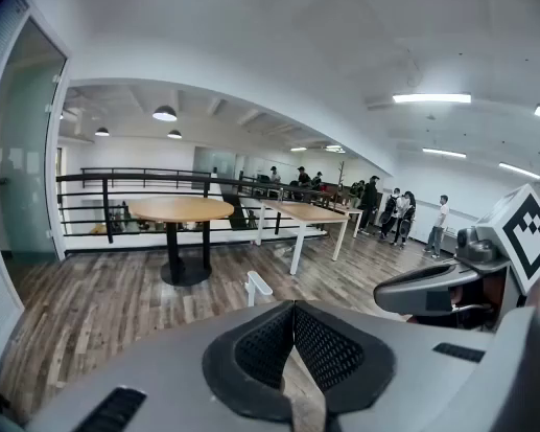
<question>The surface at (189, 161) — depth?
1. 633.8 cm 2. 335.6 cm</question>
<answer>1</answer>
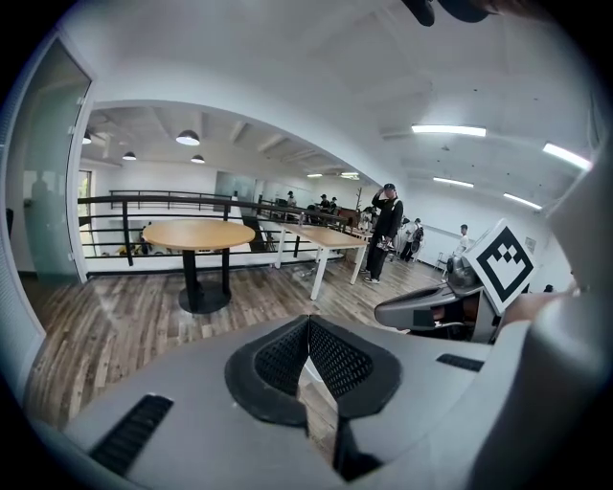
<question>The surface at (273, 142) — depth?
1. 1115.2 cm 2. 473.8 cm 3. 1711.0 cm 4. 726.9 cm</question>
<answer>2</answer>
